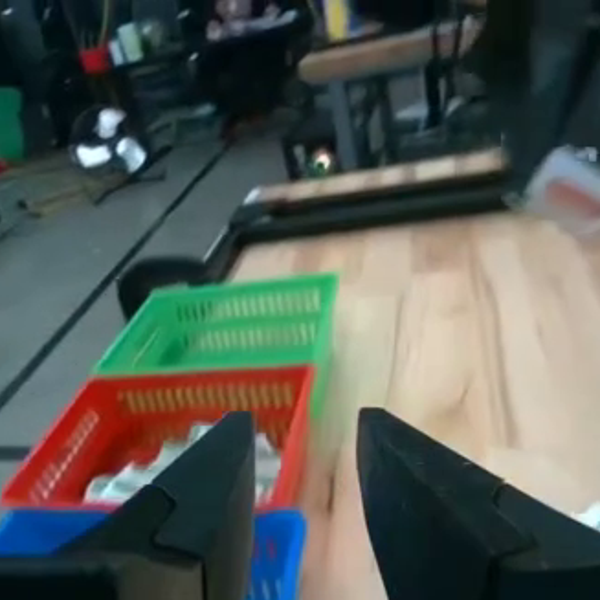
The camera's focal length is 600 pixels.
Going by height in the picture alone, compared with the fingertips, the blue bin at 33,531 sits lower.
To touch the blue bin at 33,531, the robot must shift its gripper 4.8 in to the left, 5.4 in down and 5.8 in forward.
